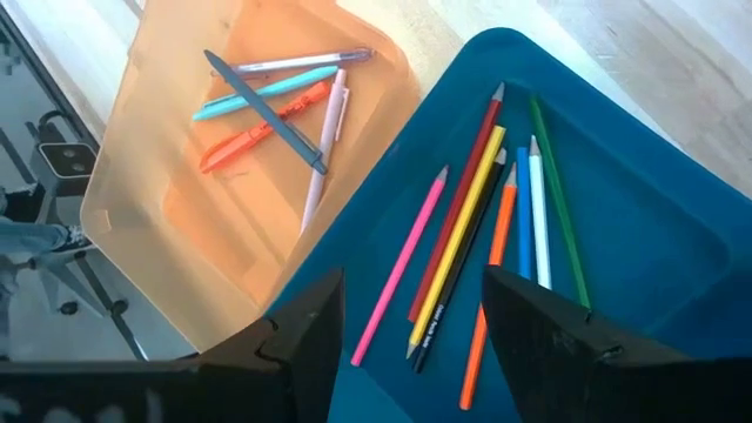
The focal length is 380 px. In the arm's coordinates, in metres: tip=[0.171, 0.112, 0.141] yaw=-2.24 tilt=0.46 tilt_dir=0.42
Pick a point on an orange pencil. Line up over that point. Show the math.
Orange pencil: at (510, 186)
Where the gripper would land: (486, 209)
Gap right in the picture ≈ 0.014 m
Gap up in the picture ≈ 0.016 m
Picture right, in the arm's axes = (cos(yaw), sin(yaw)) = (cos(-2.24), sin(-2.24)) = (-0.620, -0.784)
Picture up, in the arm's axes = (-sin(yaw), cos(yaw)) = (0.784, -0.620)
Move = gap right × picture right + gap up × picture up = 0.014 × (-0.620, -0.784) + 0.016 × (0.784, -0.620) = (0.004, -0.021) m
Goal = tip + move = (0.171, 0.112) + (0.004, -0.021) = (0.175, 0.091) m
Length of the move = √(0.004² + (-0.021)²) = 0.021 m
Lined up before moving (within 0.02 m)? 0.021 ≥ 0.02, so no
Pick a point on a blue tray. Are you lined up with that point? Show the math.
Blue tray: at (662, 217)
Where the gripper would land: (486, 209)
Gap right in the picture ≈ 0.097 m
Gap up in the picture ≈ 0.000 m
Picture right, in the arm's axes = (cos(yaw), sin(yaw)) = (cos(-2.24), sin(-2.24)) = (-0.620, -0.784)
Picture up, in the arm's axes = (-sin(yaw), cos(yaw)) = (0.784, -0.620)
Move = gap right × picture right + gap up × picture up = 0.097 × (-0.620, -0.784) + 0.000 × (0.784, -0.620) = (-0.060, -0.076) m
Goal = tip + move = (0.171, 0.112) + (-0.060, -0.076) = (0.111, 0.036) m
Length of the move = √((-0.060)² + (-0.076)²) = 0.097 m
Lined up (within 0.02 m)? 0.097 ≥ 0.02, so no
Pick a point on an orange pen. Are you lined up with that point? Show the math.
Orange pen: at (226, 150)
Where the gripper would land: (486, 209)
Gap right in the picture ≈ -0.218 m
Gap up in the picture ≈ 0.038 m
Picture right, in the arm's axes = (cos(yaw), sin(yaw)) = (cos(-2.24), sin(-2.24)) = (-0.620, -0.784)
Picture up, in the arm's axes = (-sin(yaw), cos(yaw)) = (0.784, -0.620)
Move = gap right × picture right + gap up × picture up = -0.218 × (-0.620, -0.784) + 0.038 × (0.784, -0.620) = (0.165, 0.147) m
Goal = tip + move = (0.171, 0.112) + (0.165, 0.147) = (0.336, 0.259) m
Length of the move = √(0.165² + 0.147²) = 0.221 m
Lined up (within 0.02 m)? 0.221 ≥ 0.02, so no
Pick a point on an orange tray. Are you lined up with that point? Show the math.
Orange tray: at (194, 230)
Where the gripper would land: (486, 209)
Gap right in the picture ≈ -0.265 m
Gap up in the picture ≈ -0.036 m
Picture right, in the arm's axes = (cos(yaw), sin(yaw)) = (cos(-2.24), sin(-2.24)) = (-0.620, -0.784)
Picture up, in the arm's axes = (-sin(yaw), cos(yaw)) = (0.784, -0.620)
Move = gap right × picture right + gap up × picture up = -0.265 × (-0.620, -0.784) + (-0.036) × (0.784, -0.620) = (0.136, 0.230) m
Goal = tip + move = (0.171, 0.112) + (0.136, 0.230) = (0.307, 0.342) m
Length of the move = √(0.136² + 0.230²) = 0.267 m
Lined up (within 0.02 m)? 0.267 ≥ 0.02, so no
